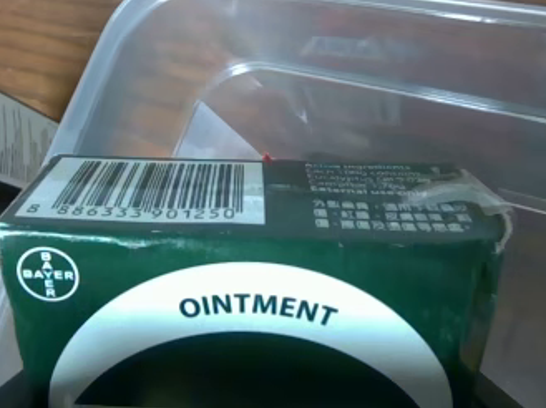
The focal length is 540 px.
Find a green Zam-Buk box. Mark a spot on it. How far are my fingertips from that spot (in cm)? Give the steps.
Where the fingertips would meet: pixel (252, 397), depth ≈ 9.5 cm
Green Zam-Buk box: pixel (253, 299), depth ≈ 6.4 cm
Forward = object depth - fingertip depth = 6.4 - 9.5 = -3.1 cm
Right of the fingertips ≈ 0.0 cm
Down from the fingertips ≈ -2.3 cm
Straight-line distance = sqrt(forward^2 + right^2 + down^2) = sqrt((-3.1)^2 + 0.0^2 + (-2.3)^2) = 3.9 cm
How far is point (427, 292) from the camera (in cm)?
6.3
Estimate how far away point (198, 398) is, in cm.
6.9
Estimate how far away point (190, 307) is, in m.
0.064
